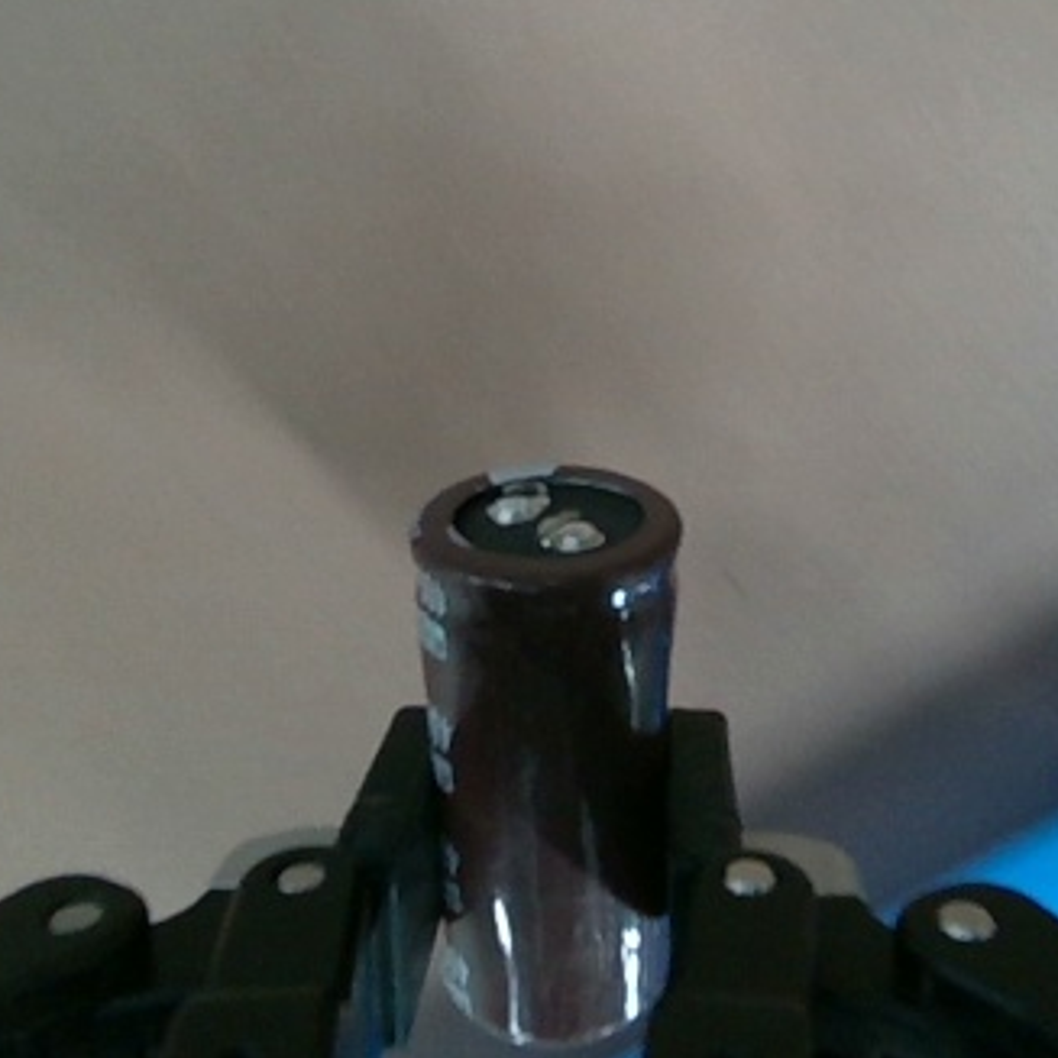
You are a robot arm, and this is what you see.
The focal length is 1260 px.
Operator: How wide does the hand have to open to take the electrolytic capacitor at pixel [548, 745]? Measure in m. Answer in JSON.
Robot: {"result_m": 0.025}
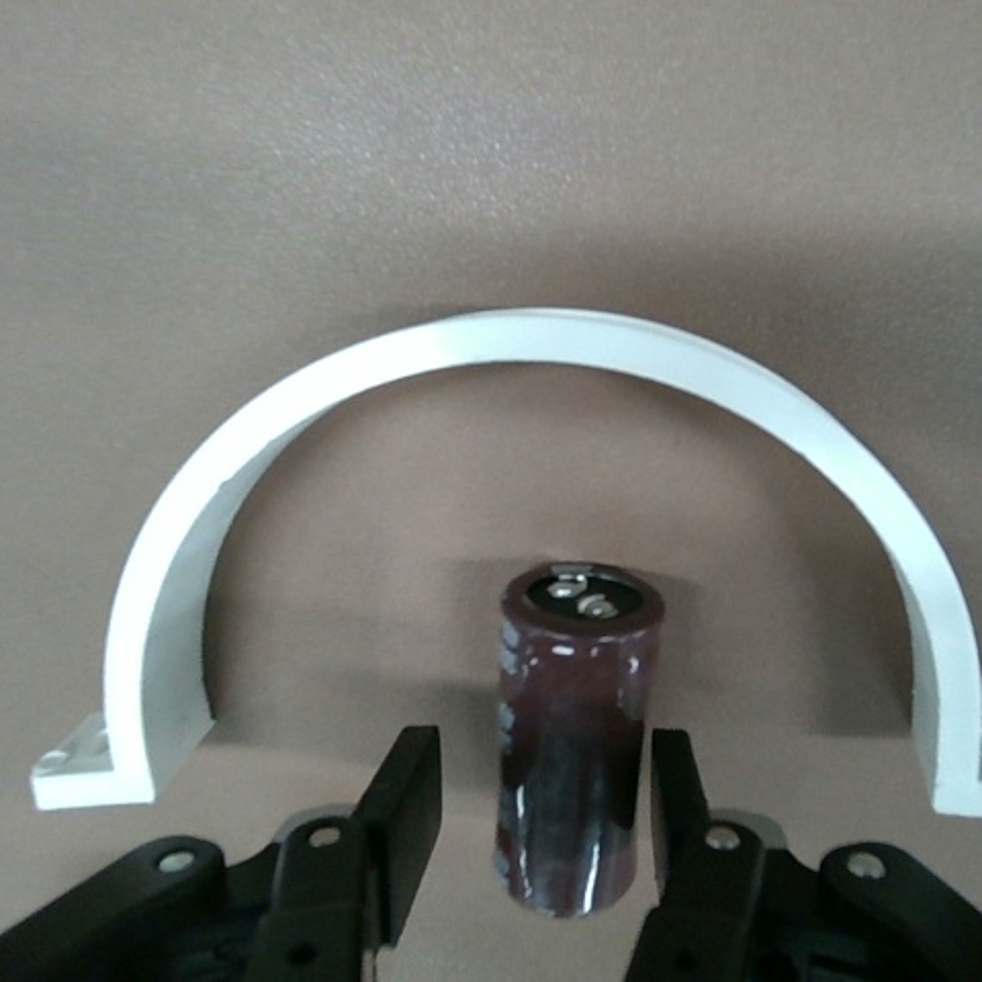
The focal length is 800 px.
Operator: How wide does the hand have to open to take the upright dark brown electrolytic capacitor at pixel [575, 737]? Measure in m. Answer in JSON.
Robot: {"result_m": 0.026}
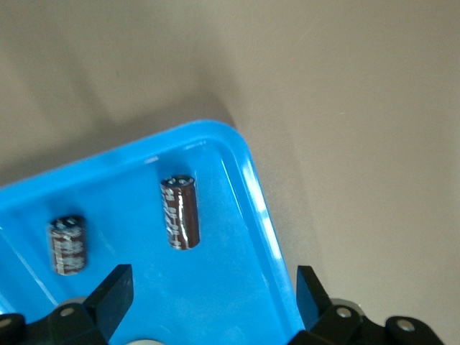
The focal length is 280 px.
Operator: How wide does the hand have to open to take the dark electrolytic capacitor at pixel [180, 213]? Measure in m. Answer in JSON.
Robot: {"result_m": 0.027}
